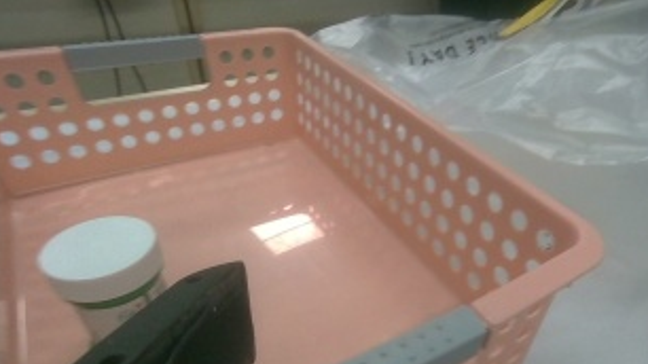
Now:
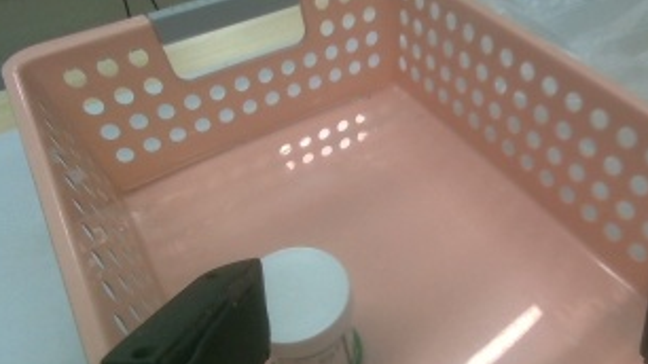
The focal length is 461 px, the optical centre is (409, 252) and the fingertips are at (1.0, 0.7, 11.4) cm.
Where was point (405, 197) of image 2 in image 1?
[277, 221]
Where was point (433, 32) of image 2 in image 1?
[327, 95]
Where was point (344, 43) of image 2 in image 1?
[247, 95]
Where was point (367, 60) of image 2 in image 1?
[270, 113]
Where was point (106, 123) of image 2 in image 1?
[5, 130]
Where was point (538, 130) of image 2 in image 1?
[391, 166]
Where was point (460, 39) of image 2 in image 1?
[343, 98]
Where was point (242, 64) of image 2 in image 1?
[147, 99]
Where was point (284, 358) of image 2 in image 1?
[85, 305]
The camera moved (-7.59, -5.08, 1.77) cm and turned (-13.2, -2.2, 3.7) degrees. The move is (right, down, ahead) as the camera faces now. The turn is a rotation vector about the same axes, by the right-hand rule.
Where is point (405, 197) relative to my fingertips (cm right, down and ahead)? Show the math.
Match in image 1: (277, 221)
Lens distortion: small
Corrected for the turn = (277, 221) rotated by (13.2, 2.2, -3.7) degrees = (286, 120)
Parallax in x = 286 - 405 = -119 px
Pixels from centre = 286 - 409 = -123 px
Depth = (focal length · move right - pixels from centre · move ahead) / parallax = (461 · (-7.59) - (-123) · 1.77) / (-119) = (-3498.99 - (-217.71)) / (-119) = -3281.28 / (-119) = 27.6 cm
Right of the camera = (x - centre x) · depth / focal length = (405 - 409) · 27.6 / 461 = -0.2 cm
Down from the camera = (y - centre y) · depth / focal length = (197 - 252) · 27.6 / 461 = -3.3 cm
From the fingertips = (right, down, depth) - fingertips = (-0.2, -3.3, 27.6) - (1.0, 0.7, 11.4) = (-1.2, -4.0, 16.2) cm
If I closed now, would that point be between the fingertips? no
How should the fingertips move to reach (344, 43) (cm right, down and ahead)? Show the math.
Match in image 1: (247, 95)
Lens distortion: small
Corrected for the turn = (247, 95) rotated by (13.2, 2.2, -3.7) degrees = (235, -21)
Parallax in x = 235 - 344 = -109 px
Pixels from centre = 235 - 409 = -174 px
Depth = (focal length · move right - pixels from centre · move ahead) / parallax = (461 · (-7.59) - (-174) · 1.77) / (-109) = (-3498.99 - (-307.98)) / (-109) = -3191.01 / (-109) = 29.3 cm
Right of the camera = (x - centre x) · depth / focal length = (344 - 409) · 29.3 / 461 = -4.1 cm
Down from the camera = (y - centre y) · depth / focal length = (43 - 252) · 29.3 / 461 = -13.3 cm
From the fingertips = (right, down, depth) - fingertips = (-4.1, -13.3, 29.3) - (1.0, 0.7, 11.4) = (-5.1, -14.0, 17.9) cm
If I closed now, would that point be between the fingertips? no
